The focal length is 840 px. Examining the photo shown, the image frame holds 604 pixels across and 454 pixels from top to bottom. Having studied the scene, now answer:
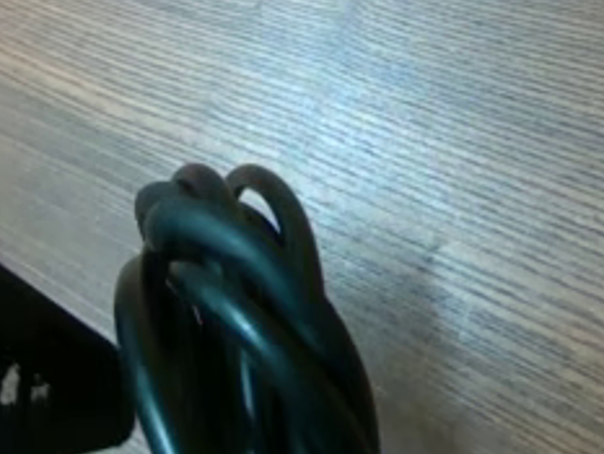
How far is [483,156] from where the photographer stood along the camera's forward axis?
9.34 inches

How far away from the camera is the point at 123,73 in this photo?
320mm

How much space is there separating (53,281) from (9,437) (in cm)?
18.2

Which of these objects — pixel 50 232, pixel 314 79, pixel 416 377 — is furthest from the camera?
pixel 50 232

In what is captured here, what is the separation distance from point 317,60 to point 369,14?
23mm

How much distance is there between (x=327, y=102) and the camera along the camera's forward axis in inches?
10.60

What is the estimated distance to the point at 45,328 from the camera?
0.139 m

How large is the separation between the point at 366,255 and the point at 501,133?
52mm

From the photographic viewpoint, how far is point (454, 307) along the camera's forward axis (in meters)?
0.228

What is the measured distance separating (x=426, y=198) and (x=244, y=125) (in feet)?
0.241

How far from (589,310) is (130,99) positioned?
0.184 m

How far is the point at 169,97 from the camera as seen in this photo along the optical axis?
305 mm

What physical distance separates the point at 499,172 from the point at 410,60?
49 millimetres

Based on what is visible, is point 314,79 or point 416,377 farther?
point 314,79

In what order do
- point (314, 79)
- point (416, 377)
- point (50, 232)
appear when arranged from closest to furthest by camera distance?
1. point (416, 377)
2. point (314, 79)
3. point (50, 232)

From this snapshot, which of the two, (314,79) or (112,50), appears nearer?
(314,79)

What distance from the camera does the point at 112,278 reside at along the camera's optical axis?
0.956ft

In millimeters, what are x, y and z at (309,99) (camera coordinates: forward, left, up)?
(273, -3, 42)

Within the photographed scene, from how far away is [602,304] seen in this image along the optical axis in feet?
0.687

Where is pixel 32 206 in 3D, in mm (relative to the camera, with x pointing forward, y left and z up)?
(323, 102, 8)

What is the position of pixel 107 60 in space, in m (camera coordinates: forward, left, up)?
(0.327, 0.075, 0.065)

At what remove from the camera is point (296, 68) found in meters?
0.280
